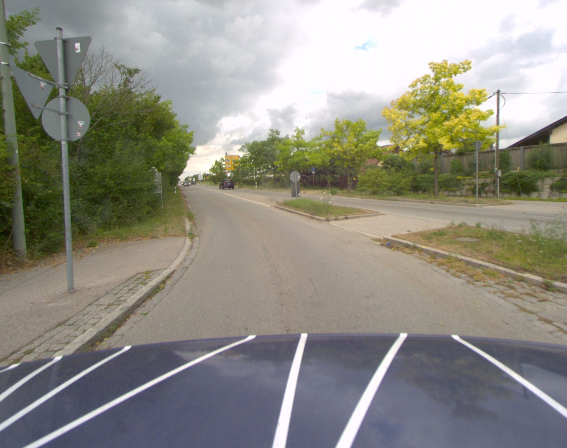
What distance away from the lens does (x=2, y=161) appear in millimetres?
5087

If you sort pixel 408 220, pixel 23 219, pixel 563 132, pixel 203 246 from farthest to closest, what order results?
pixel 563 132
pixel 408 220
pixel 203 246
pixel 23 219

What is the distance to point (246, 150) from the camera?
155 feet

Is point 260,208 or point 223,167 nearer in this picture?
point 260,208

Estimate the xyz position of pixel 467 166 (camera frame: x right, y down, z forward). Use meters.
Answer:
(13.97, -4.33, 20.81)

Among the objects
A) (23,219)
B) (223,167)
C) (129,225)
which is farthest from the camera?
(223,167)

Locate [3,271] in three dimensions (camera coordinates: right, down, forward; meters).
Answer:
(-4.82, 0.78, 5.64)

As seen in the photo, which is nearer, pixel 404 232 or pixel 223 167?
pixel 404 232

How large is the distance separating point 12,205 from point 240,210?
1008 centimetres

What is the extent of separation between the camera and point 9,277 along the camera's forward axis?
551 cm

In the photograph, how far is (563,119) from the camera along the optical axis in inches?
1032

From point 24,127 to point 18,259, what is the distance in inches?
135

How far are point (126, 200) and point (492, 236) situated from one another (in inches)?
407

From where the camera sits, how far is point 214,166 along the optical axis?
79297mm

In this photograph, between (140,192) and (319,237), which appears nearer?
(319,237)

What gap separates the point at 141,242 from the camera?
8.19 metres

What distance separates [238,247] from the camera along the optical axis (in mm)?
7411

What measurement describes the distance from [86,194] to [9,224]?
3.51 m

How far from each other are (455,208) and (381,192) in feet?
21.6

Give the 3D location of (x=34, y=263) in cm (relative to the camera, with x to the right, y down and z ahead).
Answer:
(-464, 69, 604)

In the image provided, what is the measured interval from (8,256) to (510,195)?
70.4 ft

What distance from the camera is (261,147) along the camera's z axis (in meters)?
37.5

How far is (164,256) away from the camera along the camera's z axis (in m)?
6.76
